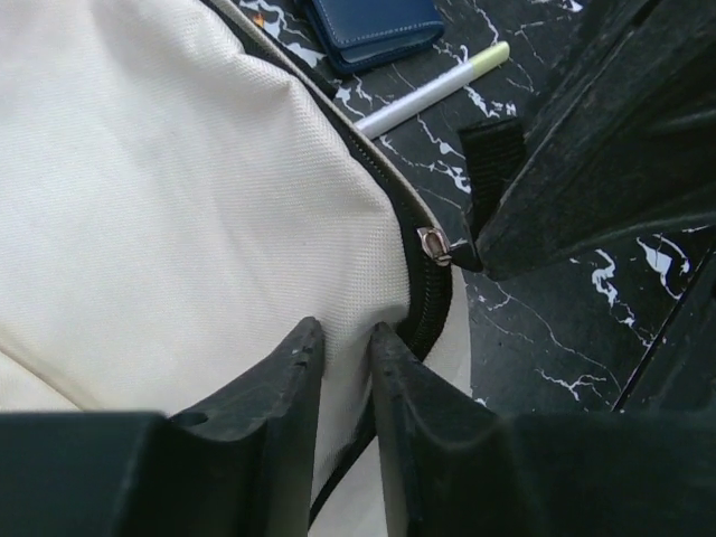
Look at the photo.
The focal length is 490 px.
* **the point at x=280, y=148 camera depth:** 13.8 centimeters
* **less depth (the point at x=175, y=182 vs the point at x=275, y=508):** the point at x=275, y=508
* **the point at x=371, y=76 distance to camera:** 29.3 centimeters
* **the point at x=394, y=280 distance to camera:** 12.6 centimeters
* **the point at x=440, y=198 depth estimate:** 28.9 centimeters
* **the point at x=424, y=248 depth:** 12.4 centimeters
